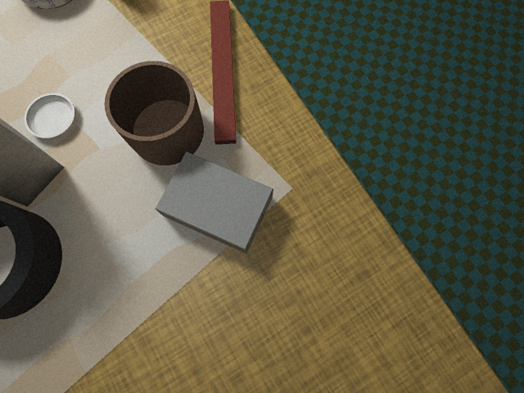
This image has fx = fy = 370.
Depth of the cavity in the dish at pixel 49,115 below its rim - 0.8 cm
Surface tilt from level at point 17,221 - 0 deg
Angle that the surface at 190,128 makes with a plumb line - 0 deg
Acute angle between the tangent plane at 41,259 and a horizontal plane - 90 deg
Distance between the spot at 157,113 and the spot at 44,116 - 12.4 cm
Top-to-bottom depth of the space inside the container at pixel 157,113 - 6.2 cm
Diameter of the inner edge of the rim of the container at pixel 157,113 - 7.4 cm
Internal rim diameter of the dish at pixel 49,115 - 4.9 cm
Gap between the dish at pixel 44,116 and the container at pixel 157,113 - 5.9 cm
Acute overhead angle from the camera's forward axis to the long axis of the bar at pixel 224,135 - 4 deg
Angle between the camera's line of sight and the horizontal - 74 deg
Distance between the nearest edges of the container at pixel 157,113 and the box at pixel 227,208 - 0.6 cm
